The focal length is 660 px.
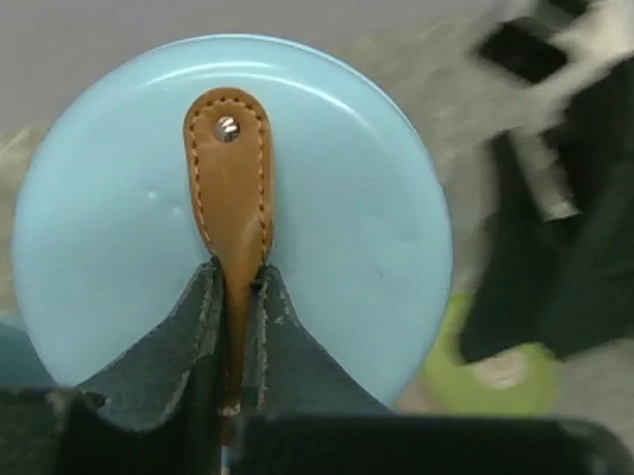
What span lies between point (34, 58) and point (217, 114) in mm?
497

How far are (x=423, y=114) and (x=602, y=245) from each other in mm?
546

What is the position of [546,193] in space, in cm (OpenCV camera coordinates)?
(11.2, -2.2, 33.2)

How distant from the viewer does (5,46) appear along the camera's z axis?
53.5 centimetres

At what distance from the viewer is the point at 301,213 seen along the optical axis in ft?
0.498

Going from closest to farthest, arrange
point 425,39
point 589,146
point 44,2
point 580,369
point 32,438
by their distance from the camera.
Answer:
point 32,438 < point 589,146 < point 44,2 < point 580,369 < point 425,39

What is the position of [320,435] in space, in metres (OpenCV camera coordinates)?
(0.000, 0.010, 0.033)

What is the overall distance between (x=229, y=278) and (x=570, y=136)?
8.93 inches

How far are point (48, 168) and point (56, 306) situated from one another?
33 millimetres

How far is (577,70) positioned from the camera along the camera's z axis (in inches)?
12.45

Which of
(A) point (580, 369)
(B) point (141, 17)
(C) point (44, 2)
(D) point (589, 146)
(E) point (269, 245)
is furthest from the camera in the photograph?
(A) point (580, 369)

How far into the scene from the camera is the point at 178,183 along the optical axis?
0.147 m

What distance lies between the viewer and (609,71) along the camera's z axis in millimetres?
271

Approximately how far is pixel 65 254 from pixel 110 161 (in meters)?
0.025

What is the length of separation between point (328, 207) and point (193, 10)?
535 millimetres

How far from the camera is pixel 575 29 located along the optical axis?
306 mm

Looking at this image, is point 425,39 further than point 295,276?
Yes

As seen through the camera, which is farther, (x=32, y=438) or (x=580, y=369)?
(x=580, y=369)

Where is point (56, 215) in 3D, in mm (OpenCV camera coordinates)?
(-60, -5, 149)

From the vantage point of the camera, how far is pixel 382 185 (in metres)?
0.154

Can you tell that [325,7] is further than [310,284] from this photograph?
Yes

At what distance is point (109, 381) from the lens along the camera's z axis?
81mm

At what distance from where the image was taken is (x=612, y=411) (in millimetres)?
625
